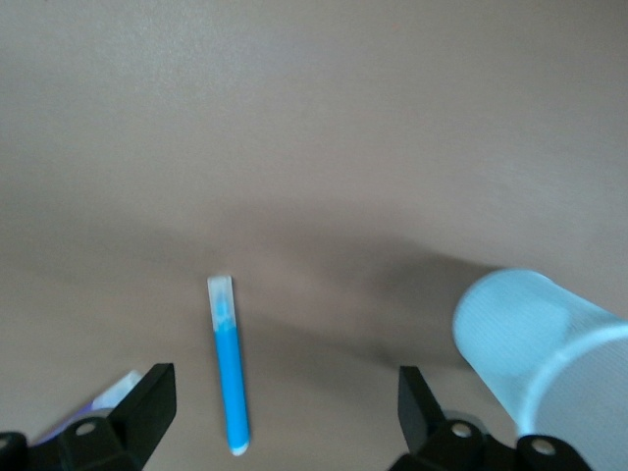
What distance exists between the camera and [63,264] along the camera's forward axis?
0.805 feet

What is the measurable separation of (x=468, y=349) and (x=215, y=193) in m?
0.189

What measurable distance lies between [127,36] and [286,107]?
0.326 ft

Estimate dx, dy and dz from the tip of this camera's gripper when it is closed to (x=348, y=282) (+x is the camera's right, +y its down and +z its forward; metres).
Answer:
(0.033, -0.029, 0.092)

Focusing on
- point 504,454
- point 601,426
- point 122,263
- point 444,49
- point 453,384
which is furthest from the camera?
point 453,384

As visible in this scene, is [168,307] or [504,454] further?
[168,307]

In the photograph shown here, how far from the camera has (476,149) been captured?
24.0cm

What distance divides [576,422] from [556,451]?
0.359ft

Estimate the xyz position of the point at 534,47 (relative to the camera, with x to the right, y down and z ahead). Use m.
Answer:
(0.132, -0.115, 0.228)

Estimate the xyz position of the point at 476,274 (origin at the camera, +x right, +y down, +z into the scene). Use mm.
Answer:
(109, 25, 257)

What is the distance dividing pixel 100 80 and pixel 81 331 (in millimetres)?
163

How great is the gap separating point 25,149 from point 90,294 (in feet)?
0.322

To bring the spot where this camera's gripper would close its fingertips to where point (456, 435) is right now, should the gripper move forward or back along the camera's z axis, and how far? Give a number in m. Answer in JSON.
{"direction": "back", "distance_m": 0.062}

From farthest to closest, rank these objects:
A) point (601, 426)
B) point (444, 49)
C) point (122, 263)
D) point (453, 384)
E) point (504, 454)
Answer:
point (453, 384) > point (122, 263) > point (444, 49) > point (601, 426) > point (504, 454)

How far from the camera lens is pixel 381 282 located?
0.257 metres

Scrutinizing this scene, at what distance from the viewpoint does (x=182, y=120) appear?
0.229 meters

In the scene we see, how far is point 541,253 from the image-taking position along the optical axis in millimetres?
256

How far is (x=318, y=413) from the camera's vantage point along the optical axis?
0.277m

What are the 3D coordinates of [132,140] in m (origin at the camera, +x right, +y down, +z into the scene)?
(-0.112, -0.059, 0.230)

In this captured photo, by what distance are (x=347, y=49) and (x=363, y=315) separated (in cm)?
17.0

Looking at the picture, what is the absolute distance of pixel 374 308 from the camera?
26.1 cm

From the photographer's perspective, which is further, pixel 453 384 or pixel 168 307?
pixel 453 384

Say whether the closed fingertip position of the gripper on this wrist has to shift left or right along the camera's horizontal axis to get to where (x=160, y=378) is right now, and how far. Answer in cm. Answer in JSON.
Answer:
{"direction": "left", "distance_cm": 4.5}

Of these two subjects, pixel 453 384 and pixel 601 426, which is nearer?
pixel 601 426

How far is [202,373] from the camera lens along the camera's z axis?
10.50 inches

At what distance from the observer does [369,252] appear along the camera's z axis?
9.92 inches

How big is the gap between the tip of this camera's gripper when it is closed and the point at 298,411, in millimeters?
131
